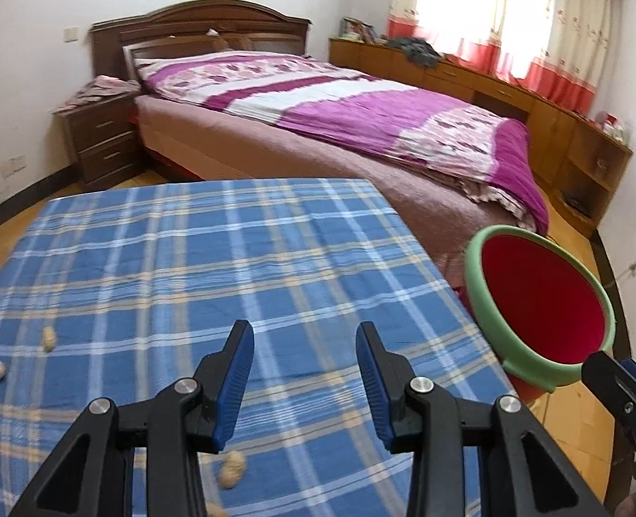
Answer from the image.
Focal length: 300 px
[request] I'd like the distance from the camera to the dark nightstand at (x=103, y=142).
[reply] It's roughly 124.6 cm from the lens.
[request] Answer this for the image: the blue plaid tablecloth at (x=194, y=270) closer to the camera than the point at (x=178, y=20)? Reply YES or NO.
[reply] YES
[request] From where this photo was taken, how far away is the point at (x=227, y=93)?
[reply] It's 120.7 cm away.
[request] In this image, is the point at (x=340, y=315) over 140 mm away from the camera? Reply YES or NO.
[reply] YES
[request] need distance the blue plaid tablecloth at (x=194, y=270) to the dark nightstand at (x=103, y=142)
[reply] It comes to 153.4 cm.
